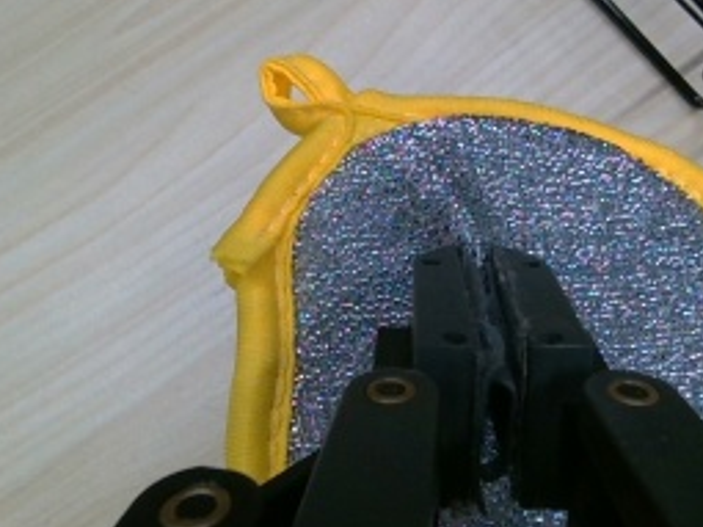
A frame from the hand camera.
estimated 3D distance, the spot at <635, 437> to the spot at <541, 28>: 21 cm.
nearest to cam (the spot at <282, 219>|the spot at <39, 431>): The spot at <282, 219>.
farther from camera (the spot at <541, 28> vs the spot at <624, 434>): The spot at <541, 28>.
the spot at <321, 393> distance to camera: 13 cm.
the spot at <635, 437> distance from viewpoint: 6 cm.
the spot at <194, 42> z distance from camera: 25 cm.
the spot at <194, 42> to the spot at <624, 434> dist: 24 cm.
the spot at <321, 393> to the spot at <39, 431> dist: 14 cm.
